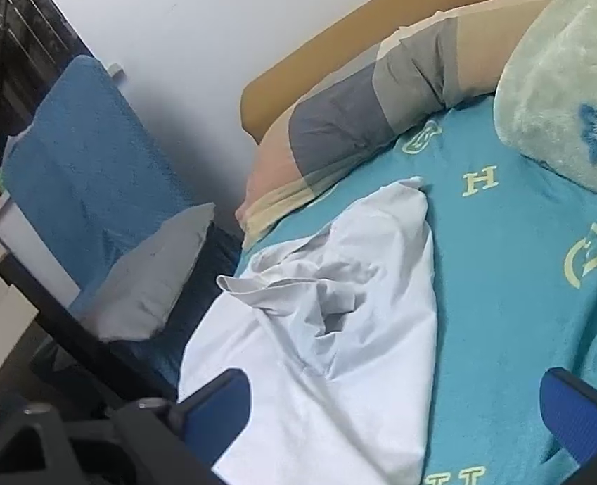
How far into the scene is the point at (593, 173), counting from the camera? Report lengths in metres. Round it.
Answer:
Estimated at 0.37 metres.
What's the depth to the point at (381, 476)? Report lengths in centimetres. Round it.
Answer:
Roughly 31 centimetres.
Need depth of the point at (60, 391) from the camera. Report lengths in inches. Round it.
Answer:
The camera is 58 inches from the point at (60, 391).
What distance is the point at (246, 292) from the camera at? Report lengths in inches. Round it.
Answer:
Roughly 22 inches from the viewpoint.
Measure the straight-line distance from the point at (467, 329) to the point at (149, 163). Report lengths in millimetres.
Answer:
It's about 994 millimetres.
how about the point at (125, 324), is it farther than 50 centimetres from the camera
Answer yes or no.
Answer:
Yes
